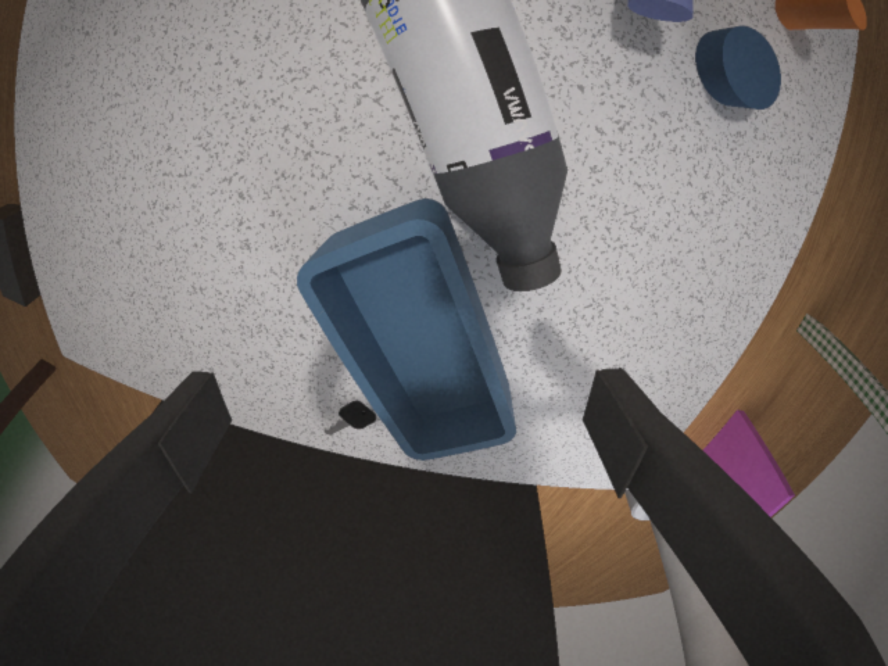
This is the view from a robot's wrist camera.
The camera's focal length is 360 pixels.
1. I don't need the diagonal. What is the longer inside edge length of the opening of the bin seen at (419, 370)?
5 inches
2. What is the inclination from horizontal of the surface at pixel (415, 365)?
0 degrees
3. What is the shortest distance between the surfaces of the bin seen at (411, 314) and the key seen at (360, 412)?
1 inch
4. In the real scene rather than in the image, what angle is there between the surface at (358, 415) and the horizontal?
1 degree
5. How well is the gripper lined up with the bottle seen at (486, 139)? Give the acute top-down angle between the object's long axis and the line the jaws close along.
70 degrees
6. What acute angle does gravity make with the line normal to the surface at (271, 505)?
90 degrees
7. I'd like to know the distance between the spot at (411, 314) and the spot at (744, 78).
9 inches
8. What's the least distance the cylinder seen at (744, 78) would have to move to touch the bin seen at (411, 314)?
7 inches
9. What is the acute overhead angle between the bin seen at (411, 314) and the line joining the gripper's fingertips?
70 degrees
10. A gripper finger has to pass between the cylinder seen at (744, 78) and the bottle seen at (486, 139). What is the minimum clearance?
4 inches
